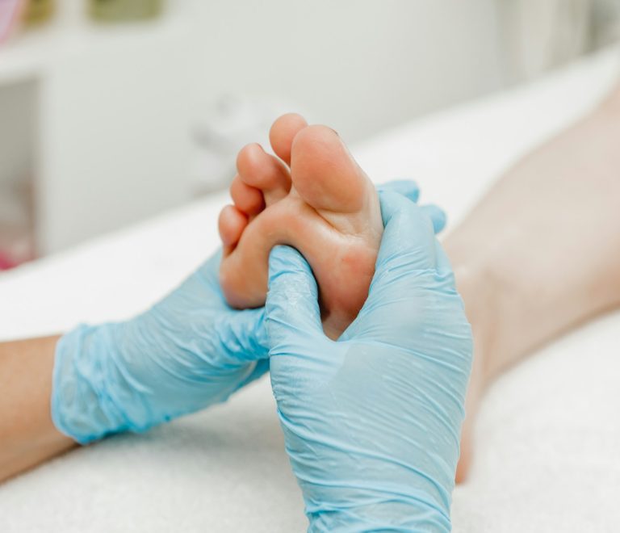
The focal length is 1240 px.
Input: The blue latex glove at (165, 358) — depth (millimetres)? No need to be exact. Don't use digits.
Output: Six hundred fifty-five millimetres
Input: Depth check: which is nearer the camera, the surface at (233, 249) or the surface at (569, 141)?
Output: The surface at (233, 249)
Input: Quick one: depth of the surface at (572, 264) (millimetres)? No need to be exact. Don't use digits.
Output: Seven hundred ninety millimetres
